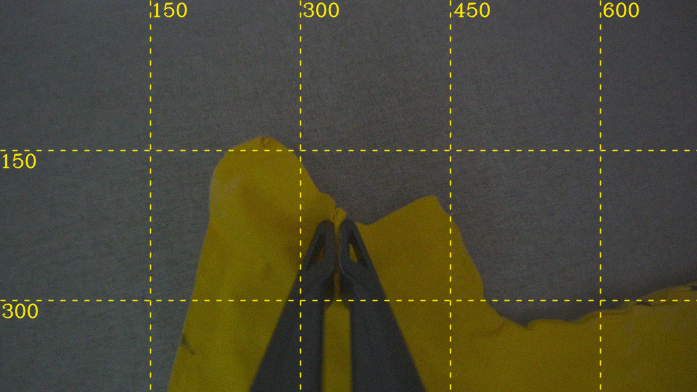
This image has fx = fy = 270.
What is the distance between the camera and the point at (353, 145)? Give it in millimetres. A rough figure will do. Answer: The camera is 142 mm from the point at (353, 145).
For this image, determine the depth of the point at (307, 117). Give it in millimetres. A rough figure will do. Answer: Maybe 145 mm.
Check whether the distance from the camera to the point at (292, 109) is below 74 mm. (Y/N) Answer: N
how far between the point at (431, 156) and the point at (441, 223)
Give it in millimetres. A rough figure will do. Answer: About 36 mm, straight-line.
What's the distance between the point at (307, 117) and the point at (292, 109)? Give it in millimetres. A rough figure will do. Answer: They're about 10 mm apart.
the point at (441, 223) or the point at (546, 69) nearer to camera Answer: Closer: the point at (441, 223)
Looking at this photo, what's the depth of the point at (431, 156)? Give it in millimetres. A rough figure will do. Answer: 142 mm from the camera.
